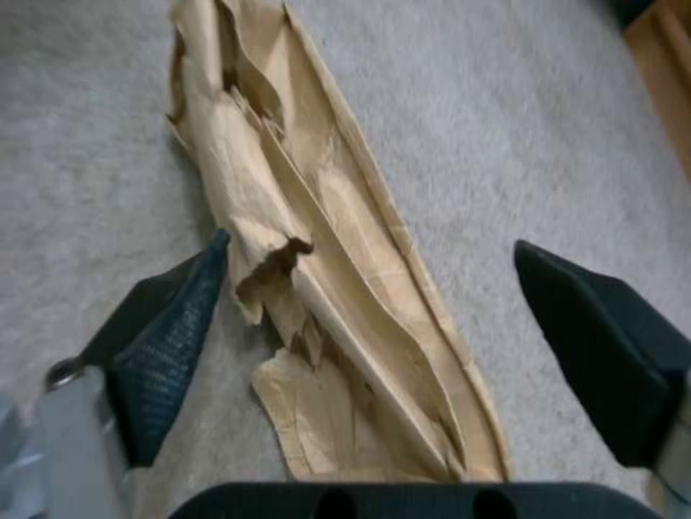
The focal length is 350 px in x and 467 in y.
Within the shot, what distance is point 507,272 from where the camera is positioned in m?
0.261

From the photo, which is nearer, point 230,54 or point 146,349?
point 146,349

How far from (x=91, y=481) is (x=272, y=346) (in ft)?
0.313

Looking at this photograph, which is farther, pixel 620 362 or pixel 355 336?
pixel 355 336

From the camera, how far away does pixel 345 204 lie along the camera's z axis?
0.473ft

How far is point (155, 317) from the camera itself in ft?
0.262

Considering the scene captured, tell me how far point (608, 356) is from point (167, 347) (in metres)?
0.101

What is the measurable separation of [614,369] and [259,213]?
10.3cm

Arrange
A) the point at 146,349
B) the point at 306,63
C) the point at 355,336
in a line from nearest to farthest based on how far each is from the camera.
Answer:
the point at 146,349, the point at 355,336, the point at 306,63

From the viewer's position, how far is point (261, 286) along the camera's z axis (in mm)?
132

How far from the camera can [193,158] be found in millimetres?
157

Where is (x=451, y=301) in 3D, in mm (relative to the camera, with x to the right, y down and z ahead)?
(68, 20, 226)

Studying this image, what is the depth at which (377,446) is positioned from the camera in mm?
125

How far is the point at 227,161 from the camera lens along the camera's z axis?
4.79 inches

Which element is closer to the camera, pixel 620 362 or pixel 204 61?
pixel 620 362

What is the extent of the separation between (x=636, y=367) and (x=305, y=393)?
0.340 ft

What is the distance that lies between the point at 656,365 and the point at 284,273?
10.4cm

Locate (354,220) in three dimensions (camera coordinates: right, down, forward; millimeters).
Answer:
(4, -12, 143)

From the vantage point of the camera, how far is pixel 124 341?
0.075m

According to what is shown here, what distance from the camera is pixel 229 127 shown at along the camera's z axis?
12.5 cm

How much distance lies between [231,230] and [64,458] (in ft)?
0.232

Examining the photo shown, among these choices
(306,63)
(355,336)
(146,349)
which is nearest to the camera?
(146,349)

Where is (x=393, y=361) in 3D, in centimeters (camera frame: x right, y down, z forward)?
(1.5, 2.4, 11.1)
